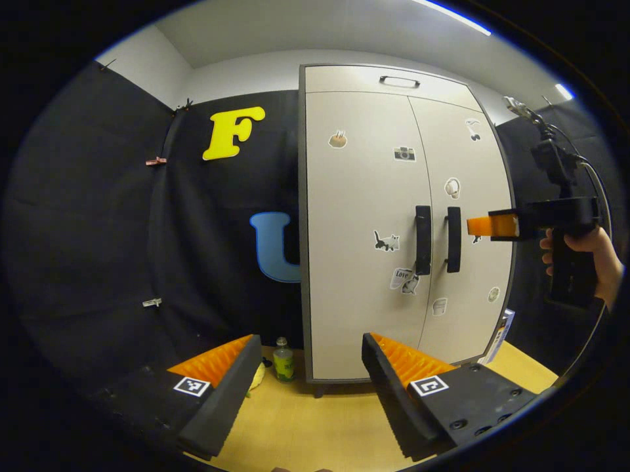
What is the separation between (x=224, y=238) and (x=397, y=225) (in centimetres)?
65.6

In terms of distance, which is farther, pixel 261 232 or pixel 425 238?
pixel 261 232

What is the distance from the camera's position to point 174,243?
73.7 centimetres

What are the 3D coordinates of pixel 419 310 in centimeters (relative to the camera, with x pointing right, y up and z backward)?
(22.0, -17.6, -37.6)

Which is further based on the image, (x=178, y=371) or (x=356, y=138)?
(x=356, y=138)

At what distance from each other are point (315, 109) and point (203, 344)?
114.3 cm

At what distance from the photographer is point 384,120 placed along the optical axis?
36.6cm

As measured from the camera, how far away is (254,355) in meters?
0.12

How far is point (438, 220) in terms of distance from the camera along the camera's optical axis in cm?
36.2

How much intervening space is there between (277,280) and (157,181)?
0.71 metres

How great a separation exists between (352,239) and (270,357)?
28.27 inches

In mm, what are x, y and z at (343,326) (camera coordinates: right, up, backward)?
(59, -211, -392)

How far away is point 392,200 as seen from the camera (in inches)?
14.61

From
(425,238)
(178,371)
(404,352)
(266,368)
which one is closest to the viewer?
(178,371)

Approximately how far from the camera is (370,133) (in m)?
0.37

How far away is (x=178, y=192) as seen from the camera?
0.72 metres

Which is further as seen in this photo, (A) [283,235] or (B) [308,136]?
(A) [283,235]

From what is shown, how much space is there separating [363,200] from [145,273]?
85.4 centimetres

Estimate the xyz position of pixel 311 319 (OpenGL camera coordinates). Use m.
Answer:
(-0.007, -0.193, -0.395)

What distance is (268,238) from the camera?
0.78 metres

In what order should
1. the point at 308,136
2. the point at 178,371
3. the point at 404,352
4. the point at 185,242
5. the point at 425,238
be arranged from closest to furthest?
the point at 178,371
the point at 404,352
the point at 425,238
the point at 308,136
the point at 185,242

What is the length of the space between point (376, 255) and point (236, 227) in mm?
584

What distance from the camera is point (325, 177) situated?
1.245 feet
